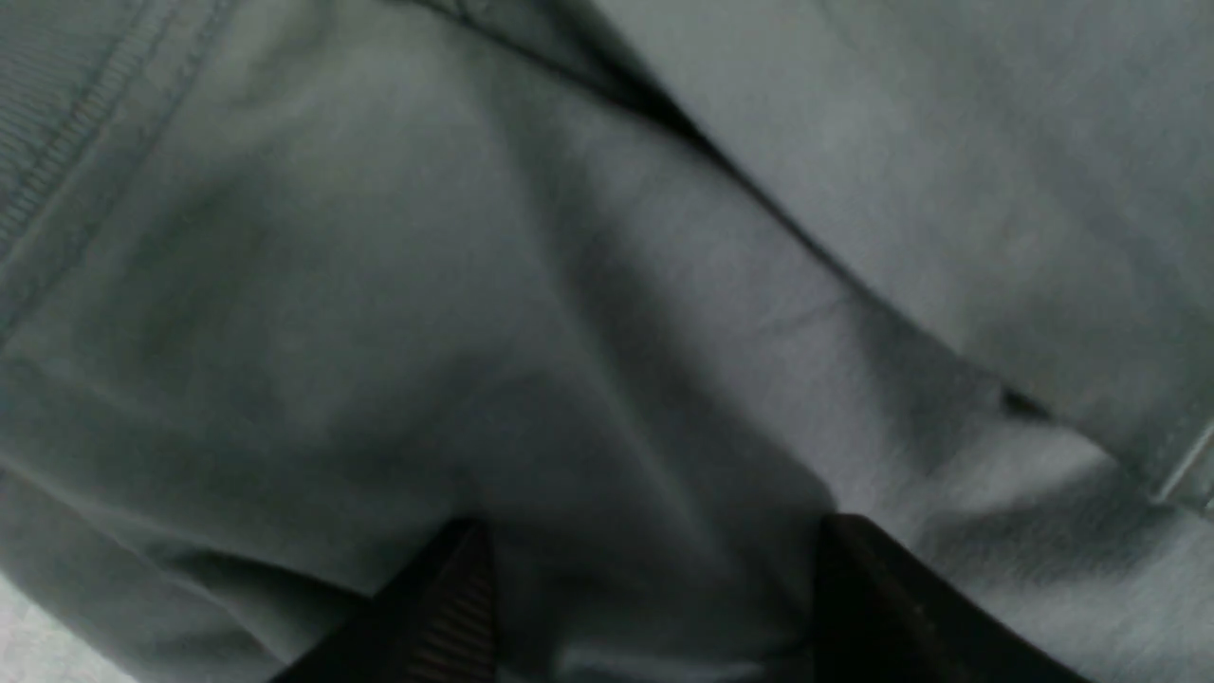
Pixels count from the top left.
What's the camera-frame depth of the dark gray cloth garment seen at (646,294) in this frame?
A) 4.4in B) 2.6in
A
